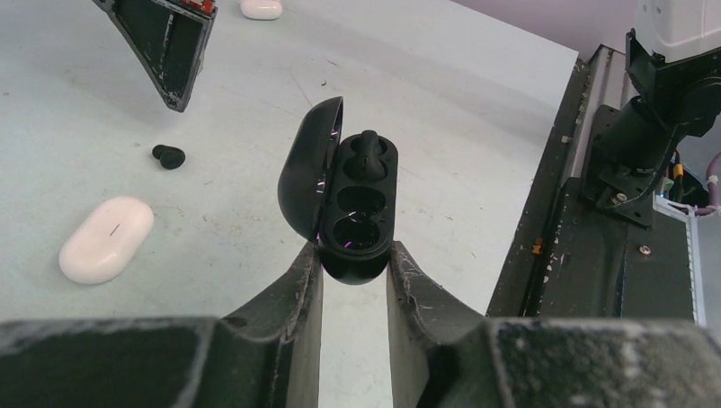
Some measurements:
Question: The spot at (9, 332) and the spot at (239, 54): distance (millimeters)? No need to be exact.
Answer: about 469 mm

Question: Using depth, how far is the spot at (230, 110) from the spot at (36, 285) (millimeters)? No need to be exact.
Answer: about 215 mm

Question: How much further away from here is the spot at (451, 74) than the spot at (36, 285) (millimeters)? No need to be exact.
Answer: about 250 mm

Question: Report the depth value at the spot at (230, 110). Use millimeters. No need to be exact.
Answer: about 386 mm

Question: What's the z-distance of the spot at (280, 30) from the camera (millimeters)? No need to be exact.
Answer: about 503 mm

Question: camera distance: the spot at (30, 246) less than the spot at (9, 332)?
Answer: no

